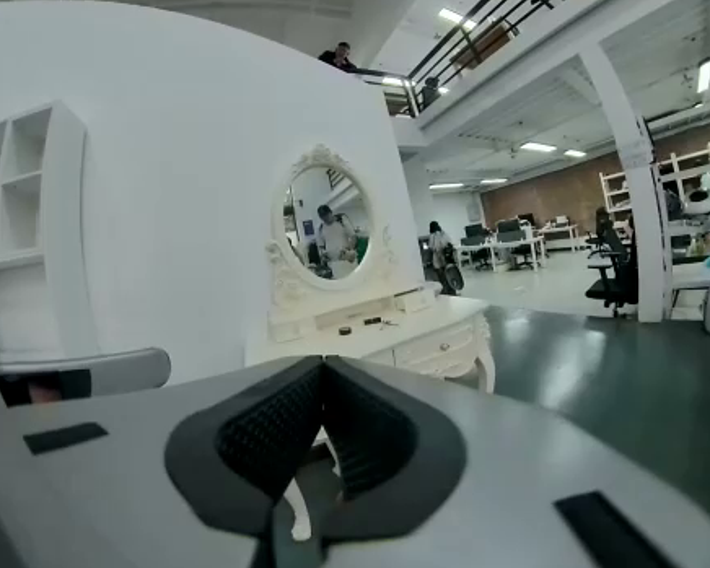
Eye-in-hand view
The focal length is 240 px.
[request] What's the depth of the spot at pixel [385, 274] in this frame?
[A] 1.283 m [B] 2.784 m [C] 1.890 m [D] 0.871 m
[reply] A
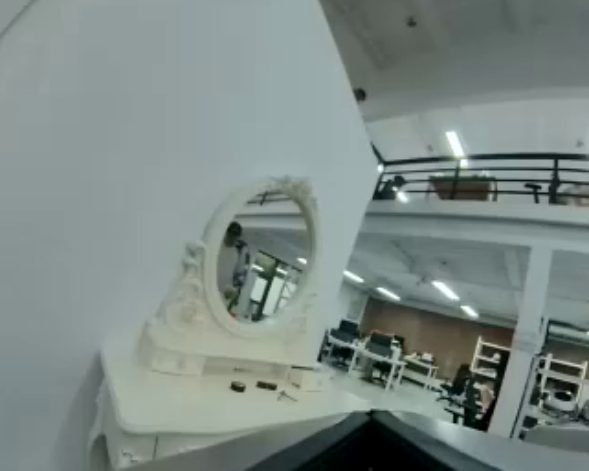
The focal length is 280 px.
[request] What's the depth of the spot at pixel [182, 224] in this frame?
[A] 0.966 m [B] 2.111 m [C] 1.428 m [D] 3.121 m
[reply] A
